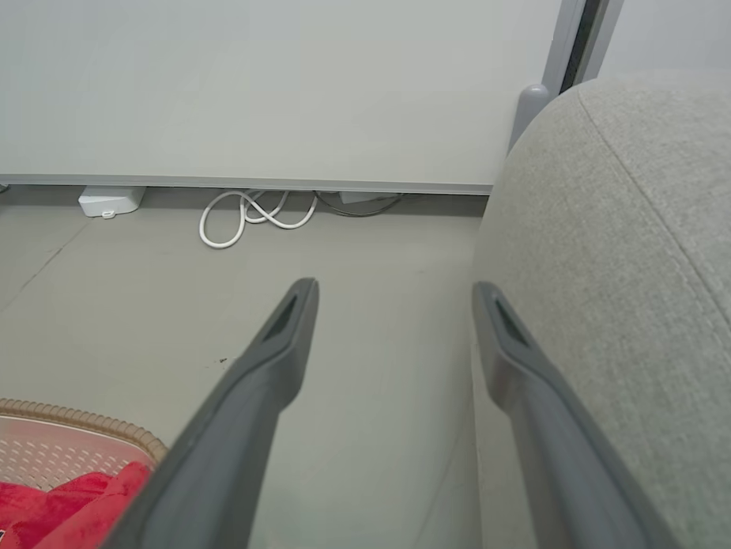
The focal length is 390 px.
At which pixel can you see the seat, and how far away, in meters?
(686,267), 0.126 meters

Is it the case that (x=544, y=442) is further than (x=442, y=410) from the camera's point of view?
No

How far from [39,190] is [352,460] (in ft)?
2.731

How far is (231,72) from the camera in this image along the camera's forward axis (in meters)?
0.540

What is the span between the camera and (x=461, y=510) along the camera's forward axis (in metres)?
0.367

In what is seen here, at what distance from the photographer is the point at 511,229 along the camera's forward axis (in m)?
0.258

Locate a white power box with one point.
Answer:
[110, 201]

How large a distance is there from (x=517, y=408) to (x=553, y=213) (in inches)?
6.43

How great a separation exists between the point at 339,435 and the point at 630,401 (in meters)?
0.354

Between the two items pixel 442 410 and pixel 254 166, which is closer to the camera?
pixel 442 410

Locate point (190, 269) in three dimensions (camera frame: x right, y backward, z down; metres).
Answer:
(-0.271, -0.623, -0.008)

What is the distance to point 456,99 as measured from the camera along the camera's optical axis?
534 millimetres

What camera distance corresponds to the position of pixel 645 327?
12.7cm

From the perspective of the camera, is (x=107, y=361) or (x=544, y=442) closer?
(x=544, y=442)

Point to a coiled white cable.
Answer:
(253, 215)

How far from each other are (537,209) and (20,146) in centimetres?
81.6

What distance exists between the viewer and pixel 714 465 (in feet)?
0.302

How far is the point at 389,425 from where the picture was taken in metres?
0.432

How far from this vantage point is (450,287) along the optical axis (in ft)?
1.885

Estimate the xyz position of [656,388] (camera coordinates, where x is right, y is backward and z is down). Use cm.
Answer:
(9.3, -11.5, 3.6)
